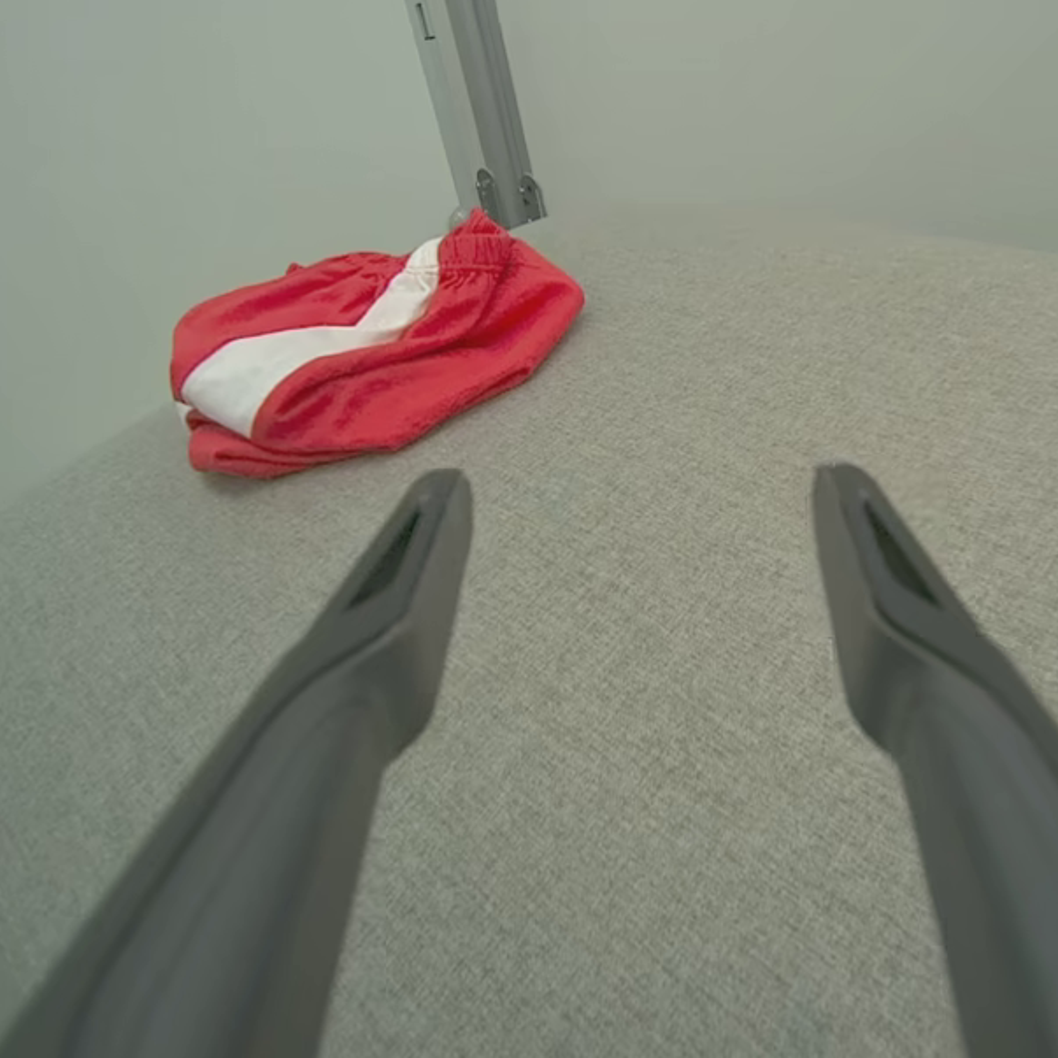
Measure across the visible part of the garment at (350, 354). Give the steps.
Physical span ~ 18.3 cm
Endpoints: (185, 405), (578, 286)
Span in the image = sqrt((578 - 185)**2 + (405 - 286)**2) = 411 px
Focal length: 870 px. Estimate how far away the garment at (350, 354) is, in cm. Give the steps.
Depth = focal length * physical span / span in the image = 870 * 18.3 / 411 = 38.7 cm
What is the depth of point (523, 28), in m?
0.97
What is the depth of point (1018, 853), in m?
0.07
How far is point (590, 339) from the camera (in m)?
0.41
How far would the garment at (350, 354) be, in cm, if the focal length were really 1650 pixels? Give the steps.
Depth = focal length * physical span / span in the image = 1650 * 18.3 / 411 = 73.5 cm
